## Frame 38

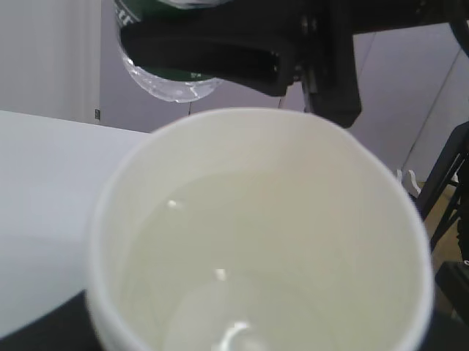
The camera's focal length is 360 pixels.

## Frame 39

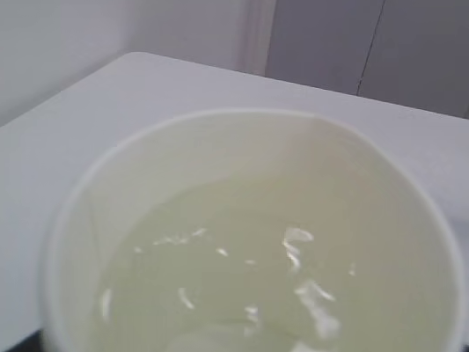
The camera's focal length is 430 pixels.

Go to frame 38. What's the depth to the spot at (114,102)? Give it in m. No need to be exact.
1.51 m.
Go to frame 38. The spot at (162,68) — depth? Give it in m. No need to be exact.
0.16 m.
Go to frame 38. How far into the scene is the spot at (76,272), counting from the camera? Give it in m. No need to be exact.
0.27 m.
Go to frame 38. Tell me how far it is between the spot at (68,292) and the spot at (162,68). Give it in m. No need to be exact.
0.19 m.
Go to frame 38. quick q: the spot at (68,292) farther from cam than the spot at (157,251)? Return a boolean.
True
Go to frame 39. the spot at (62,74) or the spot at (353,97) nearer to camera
The spot at (62,74).
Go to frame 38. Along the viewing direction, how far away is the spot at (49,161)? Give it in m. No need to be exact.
0.39 m.
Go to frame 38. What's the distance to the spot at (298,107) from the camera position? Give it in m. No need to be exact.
1.72 m.
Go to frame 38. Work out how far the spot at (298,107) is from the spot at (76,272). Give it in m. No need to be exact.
1.55 m.
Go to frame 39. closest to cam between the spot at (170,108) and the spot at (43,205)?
The spot at (43,205).
